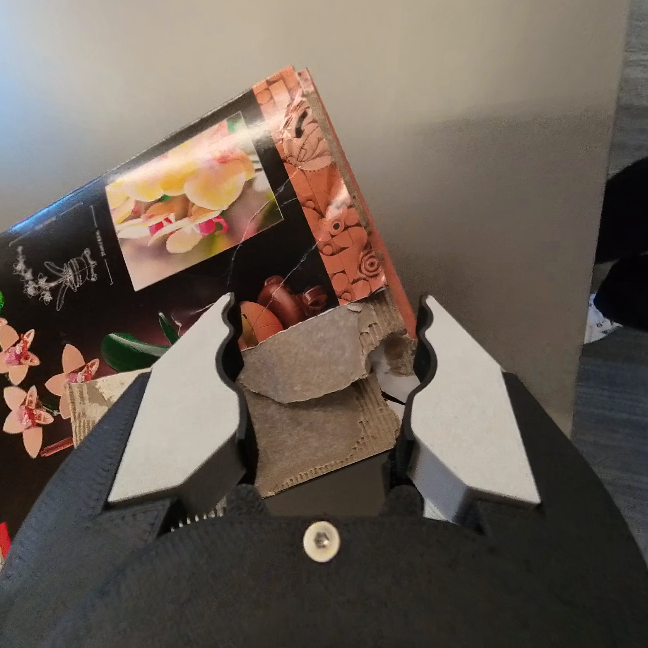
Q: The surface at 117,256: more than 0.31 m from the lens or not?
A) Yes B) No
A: B)
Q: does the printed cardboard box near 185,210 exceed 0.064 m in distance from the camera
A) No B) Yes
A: B)
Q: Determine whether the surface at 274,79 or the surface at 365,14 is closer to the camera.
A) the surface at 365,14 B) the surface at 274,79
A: B)
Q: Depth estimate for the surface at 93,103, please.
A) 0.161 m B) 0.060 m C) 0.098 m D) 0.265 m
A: D)
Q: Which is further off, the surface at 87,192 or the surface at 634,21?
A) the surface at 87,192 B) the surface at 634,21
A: B)
